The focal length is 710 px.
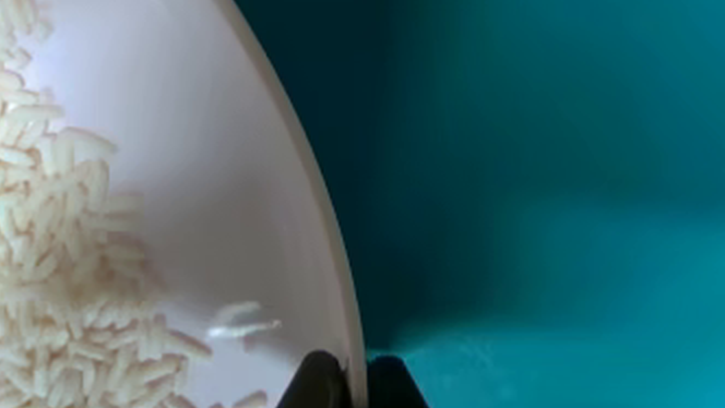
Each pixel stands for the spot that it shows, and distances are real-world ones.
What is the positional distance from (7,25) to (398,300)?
0.219 feet

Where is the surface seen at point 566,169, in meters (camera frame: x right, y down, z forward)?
(0.027, -0.005, 0.095)

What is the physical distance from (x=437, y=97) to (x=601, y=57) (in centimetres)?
2.1

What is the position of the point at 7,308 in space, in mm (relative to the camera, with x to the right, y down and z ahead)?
(-53, 16, 106)

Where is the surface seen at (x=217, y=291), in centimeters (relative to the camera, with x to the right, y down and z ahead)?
(-2.1, 1.3, 10.5)

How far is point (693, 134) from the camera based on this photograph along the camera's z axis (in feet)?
0.30

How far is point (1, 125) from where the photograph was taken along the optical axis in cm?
9.8

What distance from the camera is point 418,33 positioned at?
0.296 feet

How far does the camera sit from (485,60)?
0.09 m

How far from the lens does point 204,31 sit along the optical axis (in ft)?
0.30

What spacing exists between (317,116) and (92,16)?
0.109 feet

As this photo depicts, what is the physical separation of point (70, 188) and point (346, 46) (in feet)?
0.15

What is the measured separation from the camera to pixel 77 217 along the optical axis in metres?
0.10

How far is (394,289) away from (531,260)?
2.0cm

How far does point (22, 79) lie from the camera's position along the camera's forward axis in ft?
0.32

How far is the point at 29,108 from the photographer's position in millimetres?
98

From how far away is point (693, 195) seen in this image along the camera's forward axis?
0.311ft

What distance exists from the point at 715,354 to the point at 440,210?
0.04 metres
